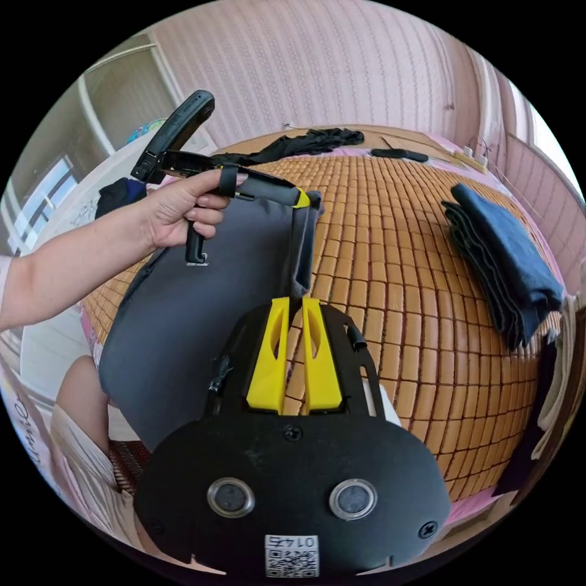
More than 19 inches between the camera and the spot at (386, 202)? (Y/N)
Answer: N.
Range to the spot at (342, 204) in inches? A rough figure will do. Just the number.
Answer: 12
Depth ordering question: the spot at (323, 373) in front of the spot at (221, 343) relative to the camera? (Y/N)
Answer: Y.
